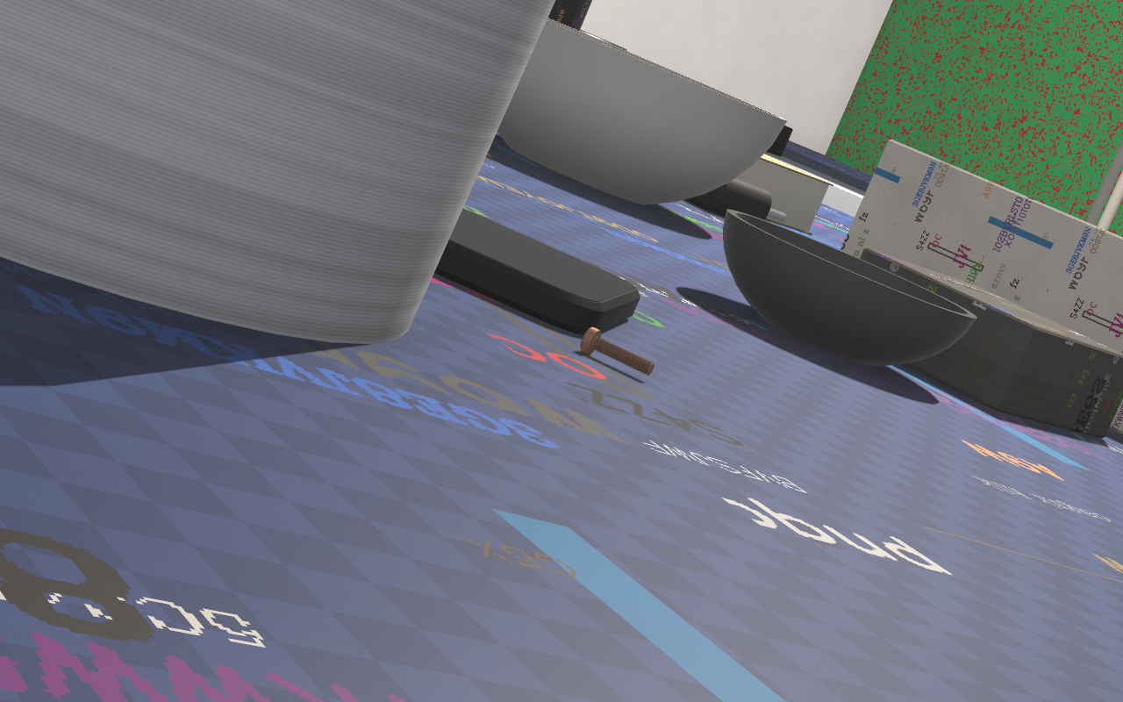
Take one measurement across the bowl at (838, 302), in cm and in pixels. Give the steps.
Actual size: about 7.3 cm
Endpoints: (725, 254), (946, 349)
Size in pixels = sqrt((946 - 725)^2 + (349 - 254)^2) = 241 px
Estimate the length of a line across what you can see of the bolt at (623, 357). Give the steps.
Actual size: about 1.6 cm
Endpoints: (584, 337), (651, 371)
Size in pixels = sqrt((651 - 584)^2 + (371 - 337)^2) = 75 px
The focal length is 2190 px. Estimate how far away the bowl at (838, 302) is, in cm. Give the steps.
Distance = focal length * actual size / size in pixels = 2190 * 7.3 / 241 = 66.3 cm
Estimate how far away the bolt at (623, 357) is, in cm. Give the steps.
Distance = focal length * actual size / size in pixels = 2190 * 1.6 / 75 = 46.7 cm
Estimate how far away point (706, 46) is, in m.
3.777
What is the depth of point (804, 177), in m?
1.237
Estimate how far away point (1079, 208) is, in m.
3.487
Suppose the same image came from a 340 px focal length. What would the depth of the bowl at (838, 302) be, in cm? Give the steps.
Distance = focal length * actual size / size in pixels = 340 * 7.3 / 241 = 10.3 cm
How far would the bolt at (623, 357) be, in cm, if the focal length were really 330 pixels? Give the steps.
Distance = focal length * actual size / size in pixels = 330 * 1.6 / 75 = 7.0 cm
